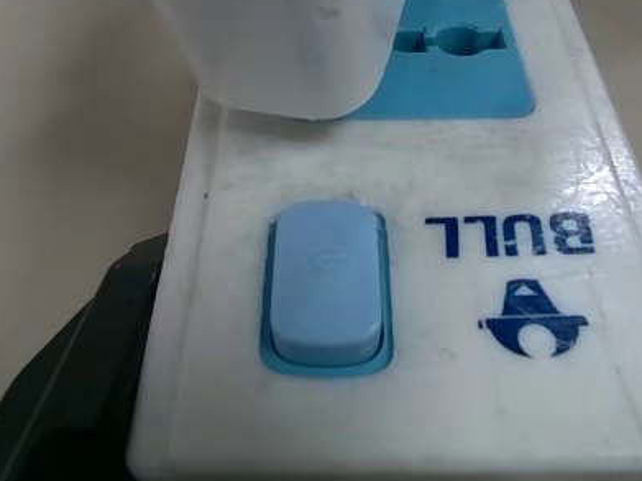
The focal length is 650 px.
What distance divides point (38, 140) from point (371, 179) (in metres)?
0.08

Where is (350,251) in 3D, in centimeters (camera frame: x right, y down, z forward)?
(0.3, 0.1, 6.6)

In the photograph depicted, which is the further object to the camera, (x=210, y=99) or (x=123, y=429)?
(x=210, y=99)

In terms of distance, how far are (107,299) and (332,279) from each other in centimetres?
2.7

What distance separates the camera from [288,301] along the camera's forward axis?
64mm

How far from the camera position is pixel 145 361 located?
0.07 metres

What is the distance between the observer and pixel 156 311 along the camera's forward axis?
6.7 centimetres

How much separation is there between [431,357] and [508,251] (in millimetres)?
15

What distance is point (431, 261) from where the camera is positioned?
0.224 ft

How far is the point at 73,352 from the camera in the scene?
6.8cm

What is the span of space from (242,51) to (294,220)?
1.9 centimetres

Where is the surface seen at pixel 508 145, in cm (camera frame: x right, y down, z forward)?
(2.2, -1.1, 7.7)

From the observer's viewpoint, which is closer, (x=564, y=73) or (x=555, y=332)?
(x=555, y=332)

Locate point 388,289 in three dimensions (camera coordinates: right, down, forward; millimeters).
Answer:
(7, 5, 67)

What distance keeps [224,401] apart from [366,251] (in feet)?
0.07

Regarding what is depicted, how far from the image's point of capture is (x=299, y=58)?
6.7 centimetres

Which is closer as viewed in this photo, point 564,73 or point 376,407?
point 376,407

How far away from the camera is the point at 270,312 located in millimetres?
66

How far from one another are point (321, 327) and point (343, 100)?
2.7cm

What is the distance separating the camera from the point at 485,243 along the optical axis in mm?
69

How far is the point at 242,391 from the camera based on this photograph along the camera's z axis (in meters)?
0.06
